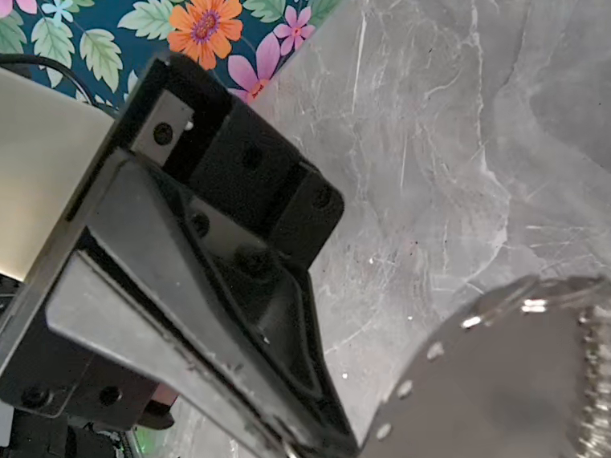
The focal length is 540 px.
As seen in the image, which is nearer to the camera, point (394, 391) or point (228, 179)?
point (394, 391)

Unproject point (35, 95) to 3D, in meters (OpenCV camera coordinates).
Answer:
(-0.065, -0.030, 0.133)

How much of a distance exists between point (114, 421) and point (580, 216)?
0.381 m

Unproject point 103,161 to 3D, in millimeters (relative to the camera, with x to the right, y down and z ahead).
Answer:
(-54, -16, 147)

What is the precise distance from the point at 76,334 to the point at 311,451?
2.64 inches

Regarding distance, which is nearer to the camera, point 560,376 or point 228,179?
point 560,376

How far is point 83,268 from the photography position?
0.133 m

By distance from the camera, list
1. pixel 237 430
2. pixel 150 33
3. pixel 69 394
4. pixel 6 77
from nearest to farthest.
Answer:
pixel 237 430, pixel 6 77, pixel 69 394, pixel 150 33

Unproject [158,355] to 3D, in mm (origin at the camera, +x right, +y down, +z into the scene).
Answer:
(-32, 27, 116)

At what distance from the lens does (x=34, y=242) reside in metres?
0.145

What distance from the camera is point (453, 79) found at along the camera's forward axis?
55.8 centimetres

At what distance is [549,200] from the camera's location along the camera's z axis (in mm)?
446

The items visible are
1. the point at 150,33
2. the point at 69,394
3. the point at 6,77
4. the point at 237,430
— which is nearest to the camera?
the point at 237,430

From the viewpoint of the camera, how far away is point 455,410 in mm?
109

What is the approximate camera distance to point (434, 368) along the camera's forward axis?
0.348 ft

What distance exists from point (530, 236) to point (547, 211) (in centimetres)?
2.3

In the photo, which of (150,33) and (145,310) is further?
(150,33)

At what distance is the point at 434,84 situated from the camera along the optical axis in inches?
22.35

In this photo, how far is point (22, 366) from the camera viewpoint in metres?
0.140

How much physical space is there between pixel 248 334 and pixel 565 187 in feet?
1.313

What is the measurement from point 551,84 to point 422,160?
12.0cm

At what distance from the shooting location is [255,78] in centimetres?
79.0

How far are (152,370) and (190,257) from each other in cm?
2.5
